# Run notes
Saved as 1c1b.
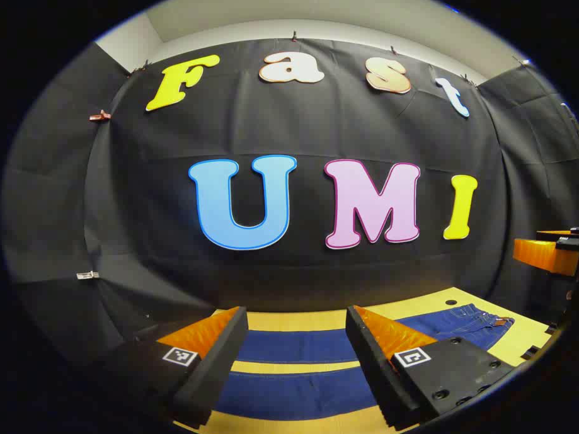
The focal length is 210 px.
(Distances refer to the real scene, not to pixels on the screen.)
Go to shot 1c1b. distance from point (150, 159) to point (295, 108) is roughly 48.0 centimeters
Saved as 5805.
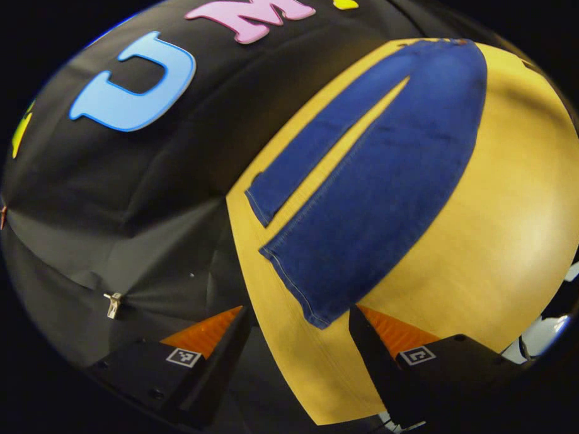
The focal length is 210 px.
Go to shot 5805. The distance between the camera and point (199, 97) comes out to 32.4 centimeters.
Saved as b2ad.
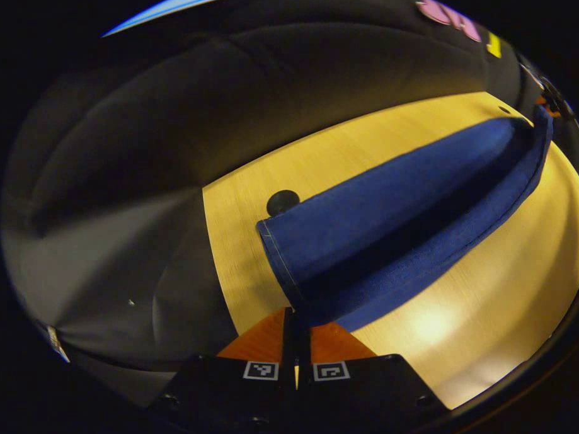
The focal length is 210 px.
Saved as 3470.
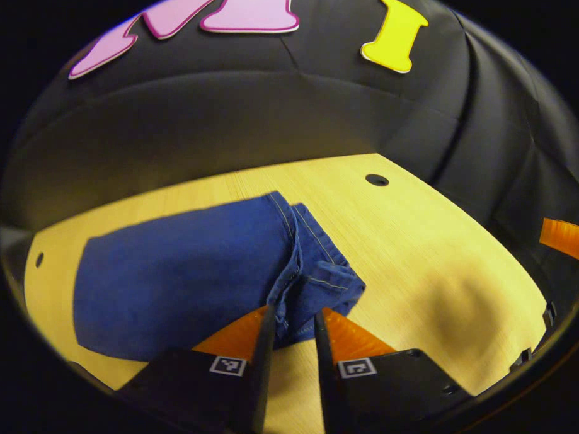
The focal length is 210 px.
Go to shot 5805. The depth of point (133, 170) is 33.6 centimeters.
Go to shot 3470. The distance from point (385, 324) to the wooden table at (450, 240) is 22.7 centimeters.
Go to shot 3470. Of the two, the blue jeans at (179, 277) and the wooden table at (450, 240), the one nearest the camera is the blue jeans.
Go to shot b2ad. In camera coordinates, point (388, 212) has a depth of 20.1 centimeters.
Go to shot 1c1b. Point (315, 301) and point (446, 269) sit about 52.2 centimeters from each other.
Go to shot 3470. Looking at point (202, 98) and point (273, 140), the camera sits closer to point (202, 98).
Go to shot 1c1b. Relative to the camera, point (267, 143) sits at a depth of 50.8 centimeters.
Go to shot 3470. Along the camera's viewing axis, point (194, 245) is 23.8 centimeters out.
